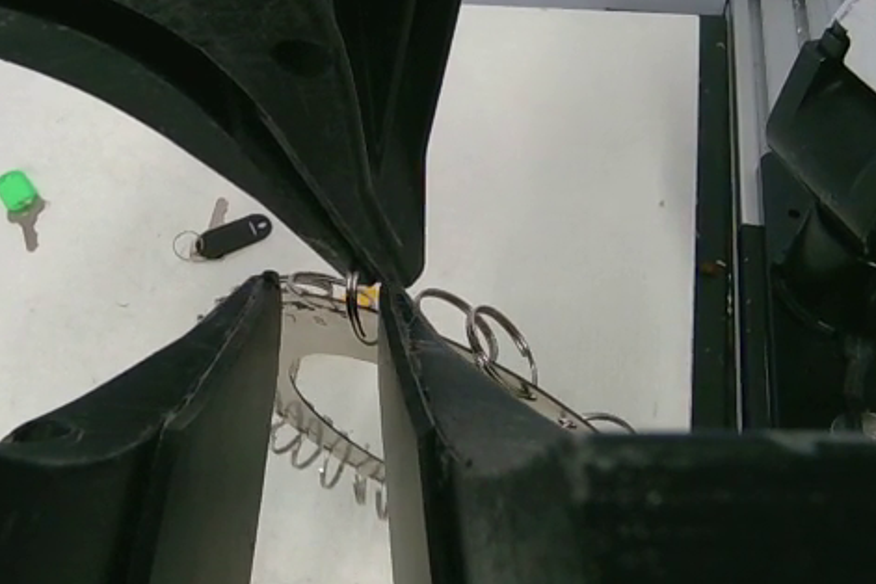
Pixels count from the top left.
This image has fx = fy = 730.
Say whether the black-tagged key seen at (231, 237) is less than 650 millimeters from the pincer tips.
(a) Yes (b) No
(a)
